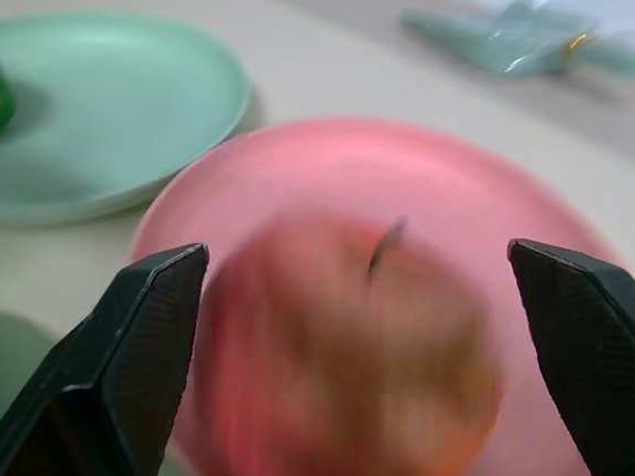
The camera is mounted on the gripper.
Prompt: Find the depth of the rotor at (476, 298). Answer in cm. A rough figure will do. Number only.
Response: Not in view.

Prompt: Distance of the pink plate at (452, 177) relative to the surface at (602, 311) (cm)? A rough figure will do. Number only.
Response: 18

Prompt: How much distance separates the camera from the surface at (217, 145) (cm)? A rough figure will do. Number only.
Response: 23

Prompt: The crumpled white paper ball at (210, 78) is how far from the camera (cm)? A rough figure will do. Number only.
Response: Not in frame.

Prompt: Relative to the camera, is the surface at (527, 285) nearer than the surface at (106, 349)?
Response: No.

